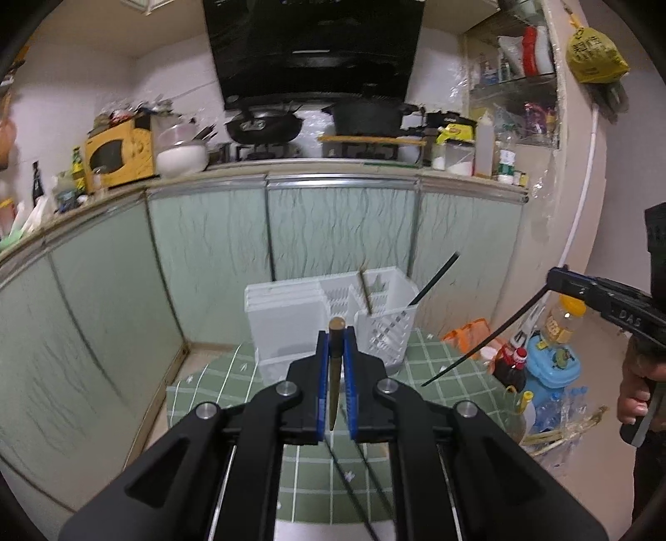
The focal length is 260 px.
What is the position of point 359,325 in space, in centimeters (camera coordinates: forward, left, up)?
(34.2, -3.6, -6.6)

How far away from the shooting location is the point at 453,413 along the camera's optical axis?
0.205 ft

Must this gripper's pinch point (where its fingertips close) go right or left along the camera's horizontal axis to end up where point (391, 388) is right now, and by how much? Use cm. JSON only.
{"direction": "right", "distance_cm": 1.9}

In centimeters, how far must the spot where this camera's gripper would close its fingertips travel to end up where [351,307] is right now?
26.6

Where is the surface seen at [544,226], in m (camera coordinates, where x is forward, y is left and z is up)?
(0.615, -0.695, 0.167)

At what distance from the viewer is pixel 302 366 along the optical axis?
92mm

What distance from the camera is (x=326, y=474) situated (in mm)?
270

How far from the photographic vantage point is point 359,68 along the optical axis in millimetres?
838

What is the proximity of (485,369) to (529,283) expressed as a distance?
1.669 feet

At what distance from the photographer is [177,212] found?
27.85 inches

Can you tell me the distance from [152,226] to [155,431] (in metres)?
0.749

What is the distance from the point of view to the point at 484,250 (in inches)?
30.69

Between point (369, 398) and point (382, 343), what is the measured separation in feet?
1.027

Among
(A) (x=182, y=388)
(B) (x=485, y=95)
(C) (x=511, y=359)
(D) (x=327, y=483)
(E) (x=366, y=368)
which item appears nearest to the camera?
(E) (x=366, y=368)

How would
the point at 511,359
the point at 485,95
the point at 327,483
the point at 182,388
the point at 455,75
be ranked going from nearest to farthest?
the point at 327,483 < the point at 182,388 < the point at 511,359 < the point at 485,95 < the point at 455,75

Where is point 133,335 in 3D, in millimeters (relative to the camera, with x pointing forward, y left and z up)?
(631, 650, -190)

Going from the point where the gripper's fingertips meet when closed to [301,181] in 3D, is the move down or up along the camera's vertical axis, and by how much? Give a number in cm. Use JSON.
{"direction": "up", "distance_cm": 30.5}

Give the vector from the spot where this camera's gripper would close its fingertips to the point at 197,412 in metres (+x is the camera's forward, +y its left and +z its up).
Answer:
(-0.069, 0.040, -0.006)

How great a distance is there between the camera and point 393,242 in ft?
2.547

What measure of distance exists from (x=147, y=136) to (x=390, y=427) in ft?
3.922

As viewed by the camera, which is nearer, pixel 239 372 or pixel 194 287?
pixel 239 372

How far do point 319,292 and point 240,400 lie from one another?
0.233 meters

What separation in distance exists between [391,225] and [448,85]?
3.186 feet

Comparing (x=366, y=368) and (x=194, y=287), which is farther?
(x=194, y=287)

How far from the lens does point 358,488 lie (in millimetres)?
250

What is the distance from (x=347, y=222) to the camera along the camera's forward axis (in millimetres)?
747

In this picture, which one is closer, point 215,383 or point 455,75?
point 215,383
